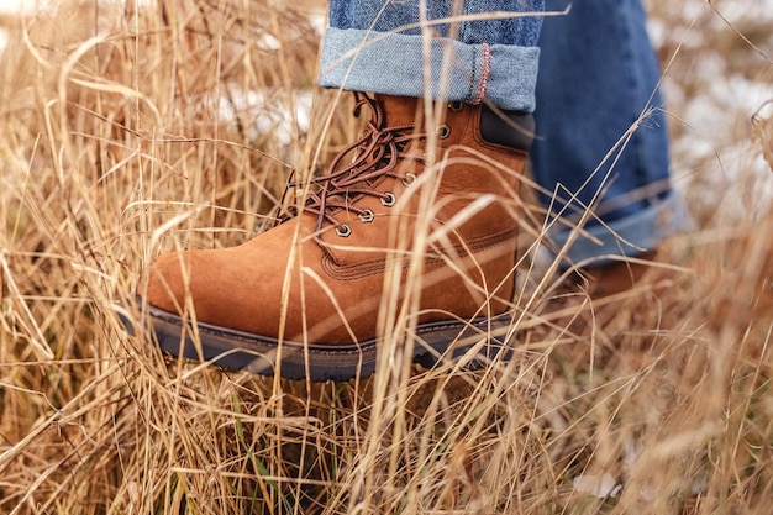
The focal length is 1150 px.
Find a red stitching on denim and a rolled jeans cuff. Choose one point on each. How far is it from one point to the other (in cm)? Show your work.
Red stitching on denim: at (483, 73), depth ≈ 89.1 cm
Rolled jeans cuff: at (410, 62), depth ≈ 88.2 cm
Gap in the image plane ≈ 5.7 cm
Depth gap = 89.1 - 88.2 = 0.9 cm
Distance = √(gap in the image plane² + depth gap²) = √(5.7² + 0.9²) = 5.8 cm
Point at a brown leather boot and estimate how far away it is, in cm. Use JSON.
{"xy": [361, 253], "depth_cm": 89.0}
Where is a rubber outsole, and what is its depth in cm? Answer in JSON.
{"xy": [315, 353], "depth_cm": 85.7}
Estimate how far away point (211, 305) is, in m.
0.84
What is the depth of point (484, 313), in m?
0.96
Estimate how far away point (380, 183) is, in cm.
91.6
